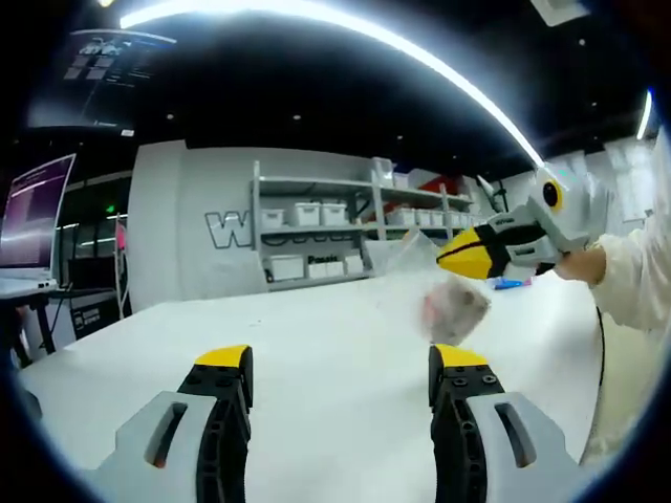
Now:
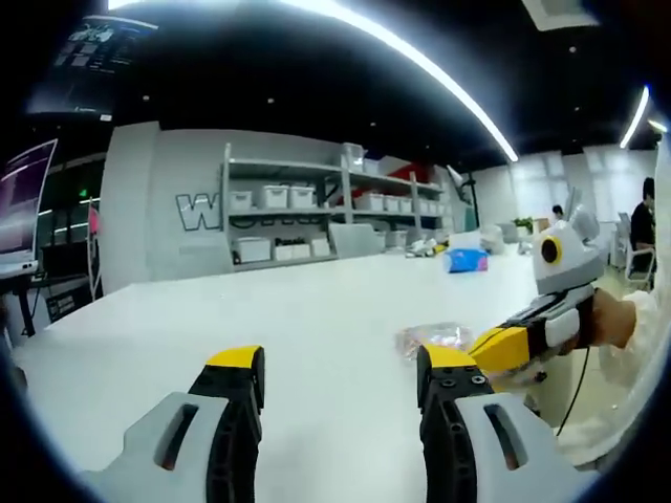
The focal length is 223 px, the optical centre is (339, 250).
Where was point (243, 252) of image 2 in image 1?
[276, 269]
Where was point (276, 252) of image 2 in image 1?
[309, 269]
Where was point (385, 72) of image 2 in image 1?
[407, 83]
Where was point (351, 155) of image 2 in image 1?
[381, 170]
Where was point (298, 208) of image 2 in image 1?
[330, 225]
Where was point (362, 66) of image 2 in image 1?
[384, 78]
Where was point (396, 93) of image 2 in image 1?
[421, 104]
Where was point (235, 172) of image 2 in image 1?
[265, 190]
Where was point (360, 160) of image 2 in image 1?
[389, 175]
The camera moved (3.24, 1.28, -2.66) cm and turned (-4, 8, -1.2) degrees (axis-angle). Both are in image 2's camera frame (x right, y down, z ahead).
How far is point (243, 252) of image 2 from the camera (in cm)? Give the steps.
In image 1: (276, 269)
Lens distortion: small
With the camera's turn undone = (276, 269) rotated by (4, -8, 1.2) degrees = (241, 252)
Disparity in x = 241 - 243 = -2 px, too small to triangulate
Estimated depth ≈ 238.1 cm
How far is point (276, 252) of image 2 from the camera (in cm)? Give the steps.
In image 1: (309, 269)
Lens distortion: small
With the camera's turn undone = (309, 269) rotated by (4, -8, 1.2) degrees = (276, 253)
Disparity in y = 253 - 252 = 1 px, too small to triangulate
Estimated depth ≈ 264.7 cm
